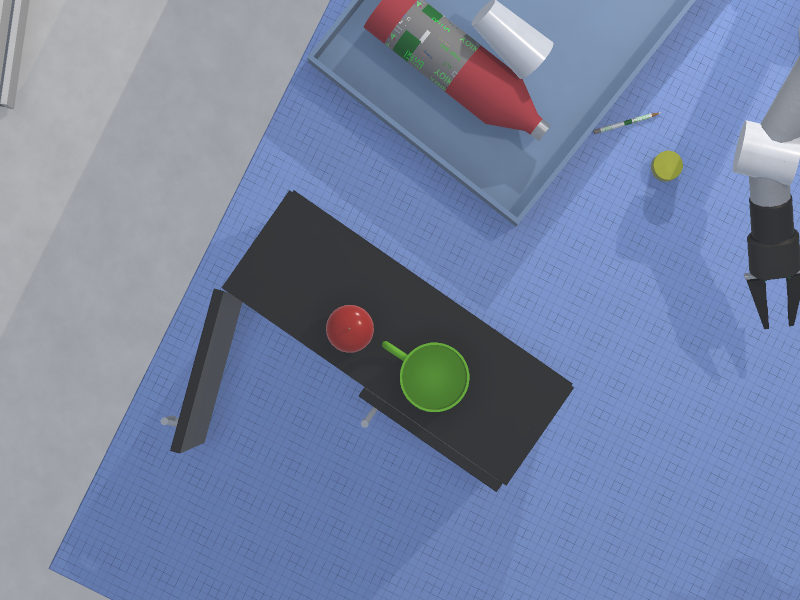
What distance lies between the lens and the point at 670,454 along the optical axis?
3941 mm

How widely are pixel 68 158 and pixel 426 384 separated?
1531mm

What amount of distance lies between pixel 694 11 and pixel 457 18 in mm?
359

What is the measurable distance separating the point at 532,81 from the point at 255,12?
1026mm

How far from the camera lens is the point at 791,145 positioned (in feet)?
11.794

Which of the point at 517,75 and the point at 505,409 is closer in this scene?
the point at 505,409

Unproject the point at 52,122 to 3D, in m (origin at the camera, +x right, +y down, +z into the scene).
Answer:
(-0.643, -0.329, 4.836)

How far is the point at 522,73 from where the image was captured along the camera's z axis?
3.857 meters

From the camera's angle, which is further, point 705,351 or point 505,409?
point 705,351

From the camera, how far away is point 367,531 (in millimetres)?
3939

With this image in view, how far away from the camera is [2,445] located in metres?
4.824

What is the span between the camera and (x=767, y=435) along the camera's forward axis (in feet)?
12.933

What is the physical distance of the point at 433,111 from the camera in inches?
155.49

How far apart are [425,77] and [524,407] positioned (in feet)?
2.195

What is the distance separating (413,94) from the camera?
3950mm

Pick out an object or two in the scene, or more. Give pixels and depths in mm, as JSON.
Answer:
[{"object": "cylinder", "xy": [666, 166], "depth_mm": 3907}, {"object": "mug", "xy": [432, 376], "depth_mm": 3501}]

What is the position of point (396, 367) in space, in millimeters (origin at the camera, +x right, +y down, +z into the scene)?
(-5, 91, 3505)
